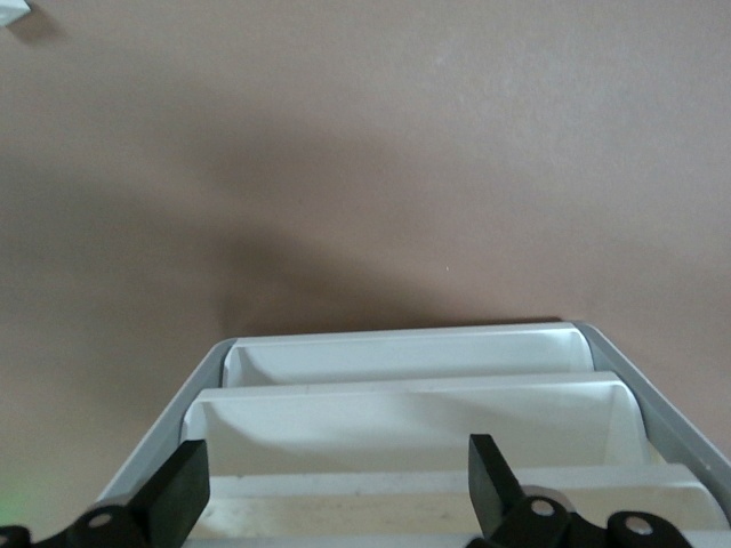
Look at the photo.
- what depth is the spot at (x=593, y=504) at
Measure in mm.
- 187 mm
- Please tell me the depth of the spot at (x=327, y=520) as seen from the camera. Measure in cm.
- 20.1 cm
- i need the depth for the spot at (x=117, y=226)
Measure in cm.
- 31.2 cm
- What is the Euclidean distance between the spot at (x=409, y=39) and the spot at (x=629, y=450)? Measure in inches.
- 10.3 in
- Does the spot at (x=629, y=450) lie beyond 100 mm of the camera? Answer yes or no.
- yes
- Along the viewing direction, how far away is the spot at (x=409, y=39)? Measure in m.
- 0.264 m
